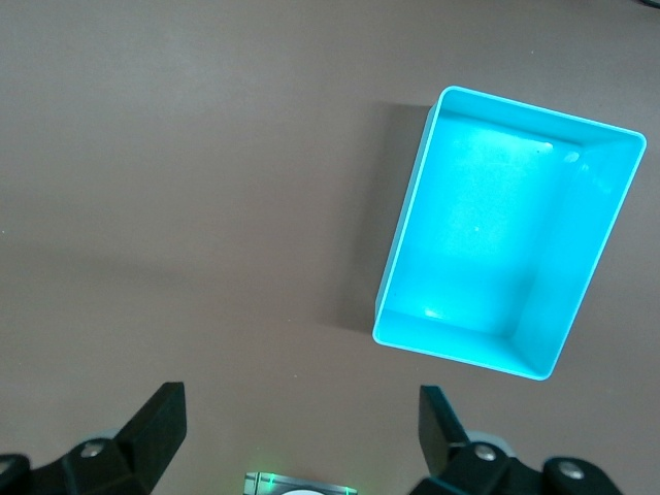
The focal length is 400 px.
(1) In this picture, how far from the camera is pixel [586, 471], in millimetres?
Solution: roughly 94 mm
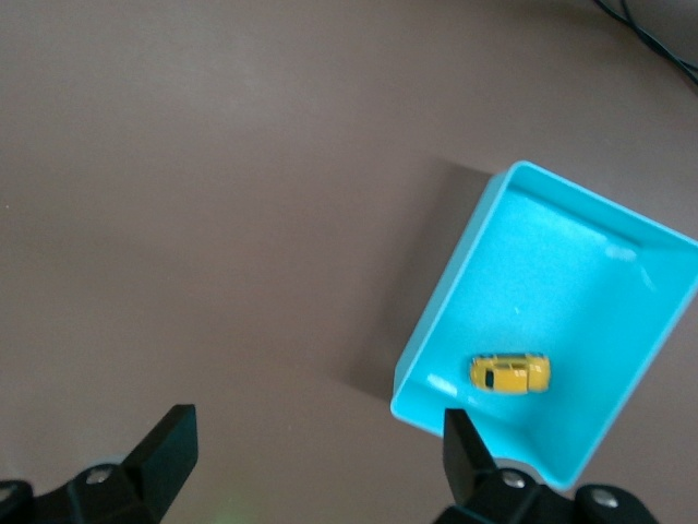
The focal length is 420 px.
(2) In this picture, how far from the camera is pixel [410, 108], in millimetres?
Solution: roughly 528 mm
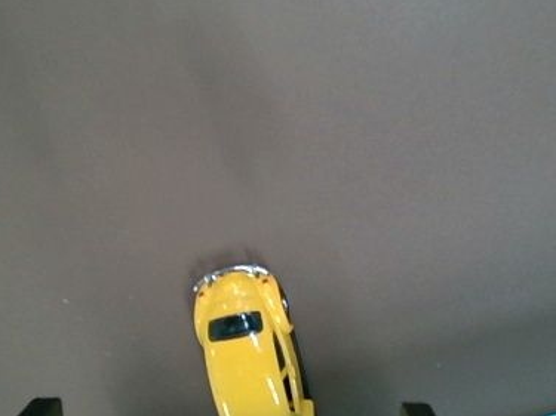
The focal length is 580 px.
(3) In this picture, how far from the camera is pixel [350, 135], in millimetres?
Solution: roughly 278 mm
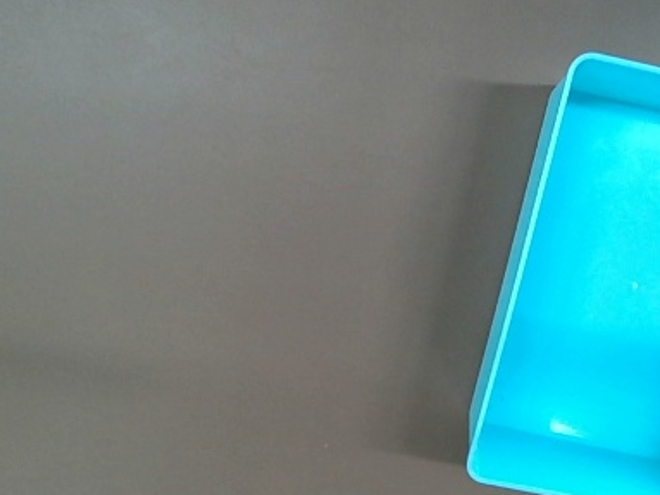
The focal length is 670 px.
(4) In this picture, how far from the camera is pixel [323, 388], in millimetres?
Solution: roughly 599 mm
